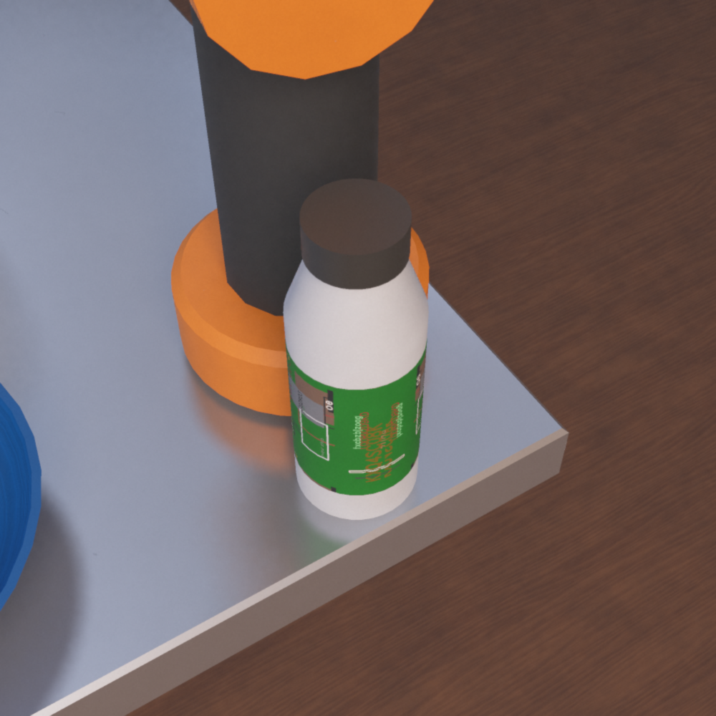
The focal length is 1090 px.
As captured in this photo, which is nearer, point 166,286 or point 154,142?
point 166,286

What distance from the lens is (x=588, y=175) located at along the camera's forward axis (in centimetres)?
175.5

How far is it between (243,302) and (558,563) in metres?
0.994

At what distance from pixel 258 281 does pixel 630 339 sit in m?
1.230

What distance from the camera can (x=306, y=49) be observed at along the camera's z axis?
285mm

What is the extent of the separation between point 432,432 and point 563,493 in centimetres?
101.1

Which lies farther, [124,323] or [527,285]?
[527,285]

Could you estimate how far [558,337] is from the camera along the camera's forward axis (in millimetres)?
1533

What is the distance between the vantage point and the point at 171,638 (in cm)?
34.1

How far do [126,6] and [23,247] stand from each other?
18.0cm

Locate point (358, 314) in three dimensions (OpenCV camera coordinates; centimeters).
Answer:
(0.0, -1.2, 29.8)

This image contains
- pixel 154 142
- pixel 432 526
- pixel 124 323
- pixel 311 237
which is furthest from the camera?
pixel 154 142

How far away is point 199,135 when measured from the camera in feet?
1.642

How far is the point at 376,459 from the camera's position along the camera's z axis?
1.126 ft

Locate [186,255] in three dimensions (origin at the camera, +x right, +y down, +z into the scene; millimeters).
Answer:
(-63, -37, 401)

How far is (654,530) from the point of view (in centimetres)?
133.2

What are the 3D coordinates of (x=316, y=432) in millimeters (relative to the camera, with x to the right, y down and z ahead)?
(-13, 23, 337)

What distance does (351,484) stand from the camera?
1.155ft

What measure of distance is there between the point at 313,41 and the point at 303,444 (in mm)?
128

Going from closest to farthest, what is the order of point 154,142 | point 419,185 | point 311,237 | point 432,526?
1. point 311,237
2. point 432,526
3. point 154,142
4. point 419,185

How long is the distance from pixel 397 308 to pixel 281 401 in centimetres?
9.7

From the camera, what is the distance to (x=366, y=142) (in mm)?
339

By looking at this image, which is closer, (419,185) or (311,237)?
(311,237)
